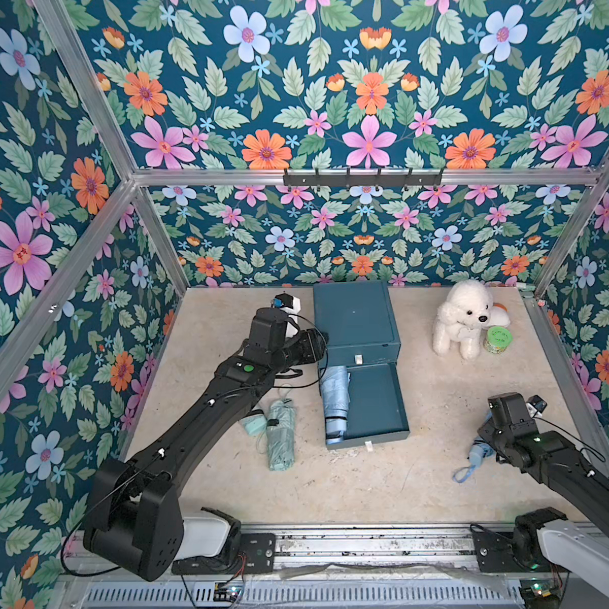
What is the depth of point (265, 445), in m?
0.883
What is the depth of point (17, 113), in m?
0.644
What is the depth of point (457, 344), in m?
1.056
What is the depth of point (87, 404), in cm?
82.7
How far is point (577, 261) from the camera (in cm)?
107.5
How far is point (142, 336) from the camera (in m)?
1.051
